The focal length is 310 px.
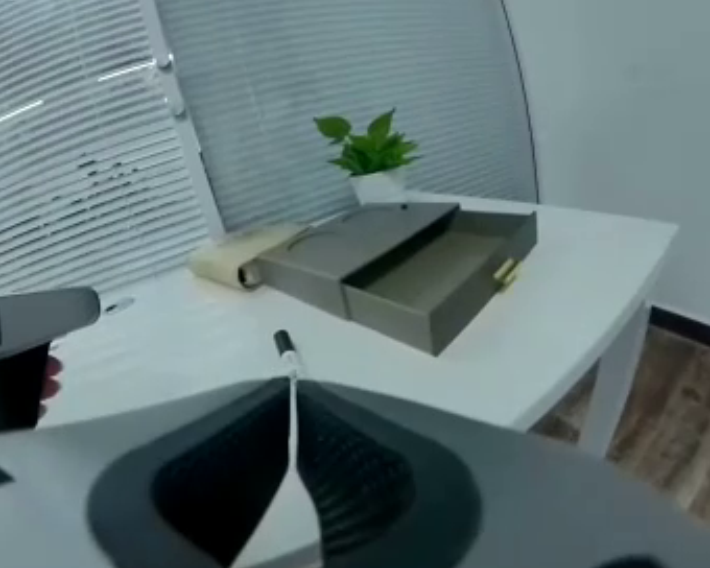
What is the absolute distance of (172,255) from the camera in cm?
61.2

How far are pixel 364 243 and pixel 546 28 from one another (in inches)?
42.15

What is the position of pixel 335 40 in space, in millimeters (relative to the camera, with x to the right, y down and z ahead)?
(-31, -579, 619)

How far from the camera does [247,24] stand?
0.520m

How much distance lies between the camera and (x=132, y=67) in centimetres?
44.5

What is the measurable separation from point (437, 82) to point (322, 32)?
360 mm

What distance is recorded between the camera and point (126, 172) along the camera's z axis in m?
0.513

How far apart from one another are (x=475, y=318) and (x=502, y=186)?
35.29 inches

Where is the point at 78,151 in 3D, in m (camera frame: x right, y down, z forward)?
(-0.554, -0.252, 0.451)

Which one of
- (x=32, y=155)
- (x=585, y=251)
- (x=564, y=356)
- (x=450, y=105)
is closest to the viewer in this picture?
(x=564, y=356)

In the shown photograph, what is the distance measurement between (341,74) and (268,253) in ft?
1.716

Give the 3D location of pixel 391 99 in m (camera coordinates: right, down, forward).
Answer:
(0.107, -0.474, 0.734)

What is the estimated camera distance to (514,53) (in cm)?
87.9

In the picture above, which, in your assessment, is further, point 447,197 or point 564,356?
point 447,197

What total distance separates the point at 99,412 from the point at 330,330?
247 mm

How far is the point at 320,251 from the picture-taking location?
0.391 m

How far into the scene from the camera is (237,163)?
2.035 ft

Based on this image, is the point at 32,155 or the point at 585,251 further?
the point at 32,155

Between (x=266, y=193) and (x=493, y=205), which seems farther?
(x=266, y=193)

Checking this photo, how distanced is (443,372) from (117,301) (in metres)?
0.602

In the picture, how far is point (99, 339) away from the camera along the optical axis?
0.389 meters

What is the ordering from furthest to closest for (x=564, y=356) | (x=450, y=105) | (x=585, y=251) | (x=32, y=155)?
(x=450, y=105), (x=32, y=155), (x=585, y=251), (x=564, y=356)

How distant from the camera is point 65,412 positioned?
0.800ft
